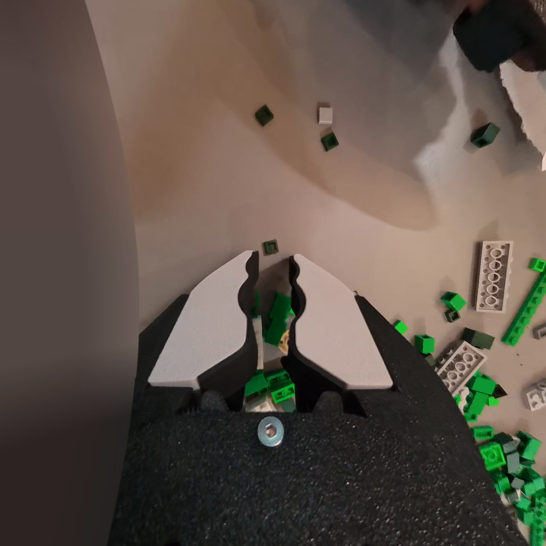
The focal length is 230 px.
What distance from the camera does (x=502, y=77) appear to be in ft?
0.46

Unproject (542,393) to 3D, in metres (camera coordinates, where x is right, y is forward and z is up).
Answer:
(0.198, 0.168, -0.088)

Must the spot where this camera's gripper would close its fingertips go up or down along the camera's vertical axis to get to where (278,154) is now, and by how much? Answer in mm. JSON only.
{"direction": "up", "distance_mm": 62}

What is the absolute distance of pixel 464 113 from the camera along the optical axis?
0.15 metres

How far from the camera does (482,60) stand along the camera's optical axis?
100 millimetres

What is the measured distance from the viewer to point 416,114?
0.470 ft

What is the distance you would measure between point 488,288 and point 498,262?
0.02 meters

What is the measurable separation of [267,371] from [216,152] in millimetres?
144

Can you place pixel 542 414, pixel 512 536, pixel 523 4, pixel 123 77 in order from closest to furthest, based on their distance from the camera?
pixel 512 536
pixel 523 4
pixel 123 77
pixel 542 414

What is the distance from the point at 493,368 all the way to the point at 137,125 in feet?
0.95

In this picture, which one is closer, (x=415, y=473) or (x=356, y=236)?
(x=415, y=473)

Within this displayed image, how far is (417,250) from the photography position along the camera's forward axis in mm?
154

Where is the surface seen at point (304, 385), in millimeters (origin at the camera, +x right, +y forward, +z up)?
(10, 73, -36)

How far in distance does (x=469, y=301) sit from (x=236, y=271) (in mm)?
167

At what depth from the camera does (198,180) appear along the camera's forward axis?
0.450 feet

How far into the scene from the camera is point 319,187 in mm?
144

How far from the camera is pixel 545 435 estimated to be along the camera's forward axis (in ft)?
0.59

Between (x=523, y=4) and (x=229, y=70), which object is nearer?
(x=523, y=4)

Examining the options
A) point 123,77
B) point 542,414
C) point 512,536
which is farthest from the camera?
point 542,414

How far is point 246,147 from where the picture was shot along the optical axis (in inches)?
5.41

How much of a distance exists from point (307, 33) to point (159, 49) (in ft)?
0.28

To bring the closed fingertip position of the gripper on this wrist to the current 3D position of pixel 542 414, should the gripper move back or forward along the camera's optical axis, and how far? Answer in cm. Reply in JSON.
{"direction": "forward", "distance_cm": 3.5}

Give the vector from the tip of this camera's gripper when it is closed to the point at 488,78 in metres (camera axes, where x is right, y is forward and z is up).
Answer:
(0.135, 0.001, 0.113)

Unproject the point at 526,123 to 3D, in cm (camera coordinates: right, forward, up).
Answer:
(15.5, 14.0, 9.1)

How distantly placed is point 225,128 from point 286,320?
12.3 cm

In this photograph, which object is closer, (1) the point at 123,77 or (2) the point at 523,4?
(2) the point at 523,4

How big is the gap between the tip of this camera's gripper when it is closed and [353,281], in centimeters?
5.7
